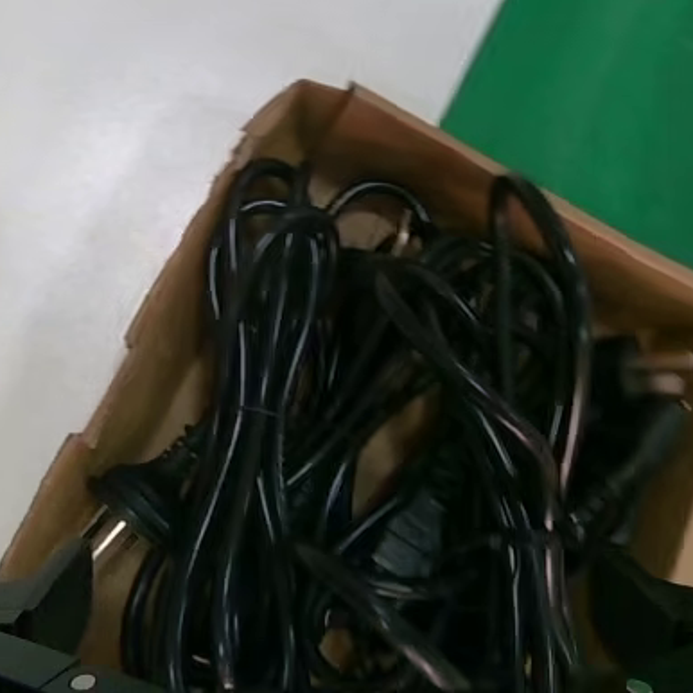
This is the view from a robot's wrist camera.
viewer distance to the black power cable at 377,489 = 275 mm
